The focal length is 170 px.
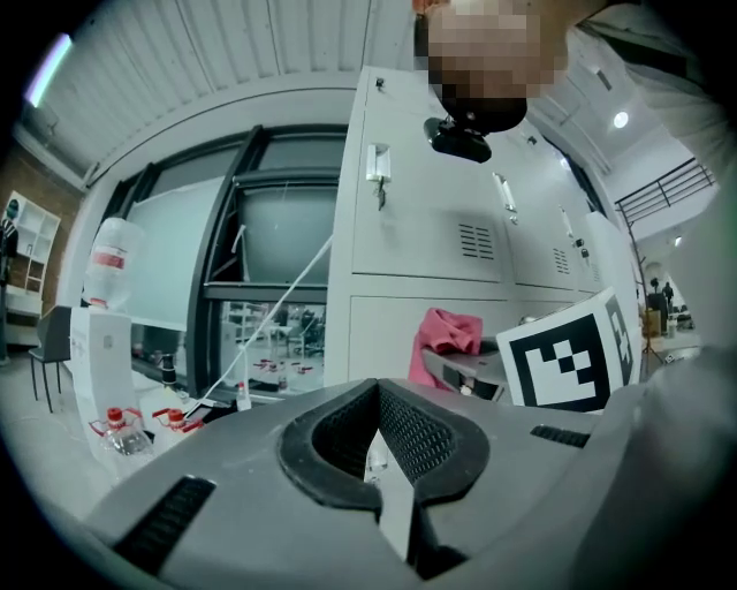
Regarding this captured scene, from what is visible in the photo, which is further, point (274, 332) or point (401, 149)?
point (274, 332)

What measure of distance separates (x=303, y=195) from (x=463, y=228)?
122.4 cm

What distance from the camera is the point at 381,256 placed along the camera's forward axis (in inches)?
9.41

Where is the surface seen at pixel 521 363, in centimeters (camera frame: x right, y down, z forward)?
(9.1, 4.3, 8.3)

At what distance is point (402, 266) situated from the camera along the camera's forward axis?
24.1cm

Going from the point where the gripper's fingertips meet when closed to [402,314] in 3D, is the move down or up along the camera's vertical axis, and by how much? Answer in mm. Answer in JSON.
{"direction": "up", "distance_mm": 26}

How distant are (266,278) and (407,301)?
124.1 cm

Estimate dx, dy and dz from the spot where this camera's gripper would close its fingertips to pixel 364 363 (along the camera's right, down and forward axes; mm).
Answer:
(-18, 36, 102)

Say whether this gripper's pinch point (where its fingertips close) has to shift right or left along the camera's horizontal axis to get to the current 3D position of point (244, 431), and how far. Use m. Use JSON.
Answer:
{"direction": "left", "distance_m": 0.058}

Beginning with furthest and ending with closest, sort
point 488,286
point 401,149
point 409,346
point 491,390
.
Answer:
point 401,149 → point 488,286 → point 409,346 → point 491,390

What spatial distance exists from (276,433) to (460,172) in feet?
1.476

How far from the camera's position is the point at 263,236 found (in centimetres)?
111.5

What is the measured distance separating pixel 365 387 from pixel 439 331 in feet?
0.375

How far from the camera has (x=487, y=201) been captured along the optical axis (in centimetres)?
29.2

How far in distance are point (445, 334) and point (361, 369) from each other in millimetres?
112

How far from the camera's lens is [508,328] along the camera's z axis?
0.248 m

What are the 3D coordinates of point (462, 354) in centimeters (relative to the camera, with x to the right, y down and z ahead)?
(9.3, 6.3, 16.4)

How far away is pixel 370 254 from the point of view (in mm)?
237

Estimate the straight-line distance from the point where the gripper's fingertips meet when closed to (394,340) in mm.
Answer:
114

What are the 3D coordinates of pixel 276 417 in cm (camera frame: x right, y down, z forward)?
(-4.2, 5.4, 6.1)

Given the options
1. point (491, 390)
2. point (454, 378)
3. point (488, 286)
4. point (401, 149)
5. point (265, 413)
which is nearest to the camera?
point (265, 413)

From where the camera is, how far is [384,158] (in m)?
0.275

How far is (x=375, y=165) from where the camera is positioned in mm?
269

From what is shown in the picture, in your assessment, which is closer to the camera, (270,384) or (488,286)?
(488,286)

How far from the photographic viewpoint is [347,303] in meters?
0.221

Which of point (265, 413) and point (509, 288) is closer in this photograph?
point (265, 413)
